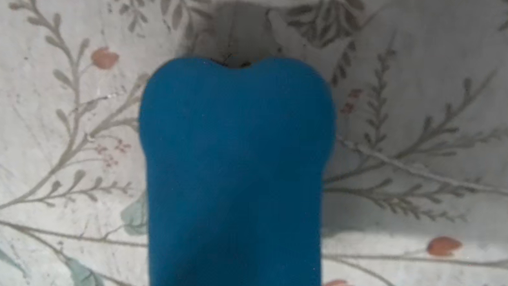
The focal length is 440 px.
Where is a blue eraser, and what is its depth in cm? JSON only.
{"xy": [256, 253], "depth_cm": 8.2}
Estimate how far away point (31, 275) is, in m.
0.135
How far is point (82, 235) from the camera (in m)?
0.126
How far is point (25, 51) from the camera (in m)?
0.106
